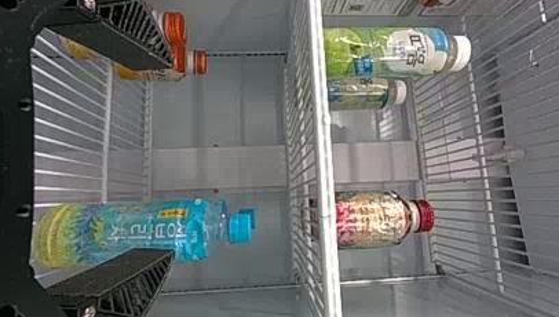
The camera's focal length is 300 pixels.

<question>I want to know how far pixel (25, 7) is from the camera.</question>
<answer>~8.3 cm</answer>
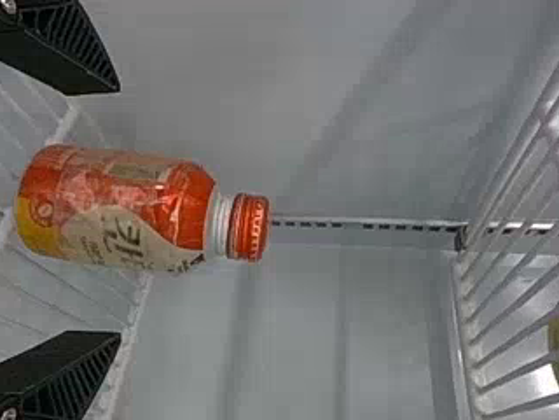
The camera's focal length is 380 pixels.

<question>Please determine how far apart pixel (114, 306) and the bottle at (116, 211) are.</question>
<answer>~18.8 cm</answer>
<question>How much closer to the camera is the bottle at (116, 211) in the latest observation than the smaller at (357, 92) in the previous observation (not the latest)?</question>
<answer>28.4 cm</answer>
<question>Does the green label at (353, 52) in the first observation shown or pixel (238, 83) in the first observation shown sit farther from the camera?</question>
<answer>pixel (238, 83) in the first observation shown</answer>
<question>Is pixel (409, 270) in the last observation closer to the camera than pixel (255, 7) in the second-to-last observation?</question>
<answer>yes</answer>
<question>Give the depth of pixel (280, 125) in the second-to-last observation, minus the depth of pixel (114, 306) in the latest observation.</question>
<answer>31.0 cm</answer>
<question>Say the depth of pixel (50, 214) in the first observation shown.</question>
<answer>~29.8 cm</answer>
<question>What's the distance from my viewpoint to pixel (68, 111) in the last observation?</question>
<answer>~23.8 cm</answer>
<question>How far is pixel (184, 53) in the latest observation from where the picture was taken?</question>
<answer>~21.5 cm</answer>
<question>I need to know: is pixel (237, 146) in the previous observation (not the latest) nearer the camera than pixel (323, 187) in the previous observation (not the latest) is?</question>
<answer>no</answer>
